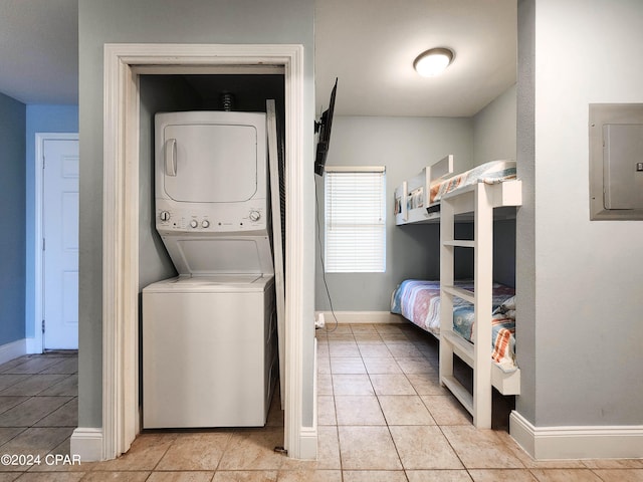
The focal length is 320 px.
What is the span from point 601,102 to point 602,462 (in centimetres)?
162

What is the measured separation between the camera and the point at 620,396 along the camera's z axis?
4.88 feet

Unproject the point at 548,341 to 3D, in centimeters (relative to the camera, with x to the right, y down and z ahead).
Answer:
(104, 46, 149)

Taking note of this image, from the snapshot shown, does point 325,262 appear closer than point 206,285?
No

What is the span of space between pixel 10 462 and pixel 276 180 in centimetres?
182

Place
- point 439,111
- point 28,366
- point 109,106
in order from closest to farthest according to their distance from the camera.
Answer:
point 109,106, point 28,366, point 439,111

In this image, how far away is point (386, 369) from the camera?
2545mm

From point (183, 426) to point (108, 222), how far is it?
109cm

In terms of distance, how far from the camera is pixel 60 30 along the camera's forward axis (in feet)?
6.55

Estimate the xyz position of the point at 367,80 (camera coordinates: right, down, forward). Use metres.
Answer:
(0.43, -1.50, 3.03)

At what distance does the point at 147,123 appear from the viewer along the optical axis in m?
1.76

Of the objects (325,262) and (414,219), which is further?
(325,262)

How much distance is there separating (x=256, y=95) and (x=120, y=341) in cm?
202

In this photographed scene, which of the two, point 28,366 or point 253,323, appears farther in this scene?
point 28,366

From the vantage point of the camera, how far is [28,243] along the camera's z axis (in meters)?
3.04

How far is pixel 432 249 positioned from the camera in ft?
12.8

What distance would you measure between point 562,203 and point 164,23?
1.99 metres

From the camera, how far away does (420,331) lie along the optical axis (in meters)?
3.58

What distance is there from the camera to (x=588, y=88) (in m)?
1.49

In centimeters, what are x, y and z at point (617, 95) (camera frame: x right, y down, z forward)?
(136, -67, 149)

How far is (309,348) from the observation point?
1.54m

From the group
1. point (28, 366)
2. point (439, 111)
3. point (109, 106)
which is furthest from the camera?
point (439, 111)

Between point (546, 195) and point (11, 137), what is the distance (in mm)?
4097
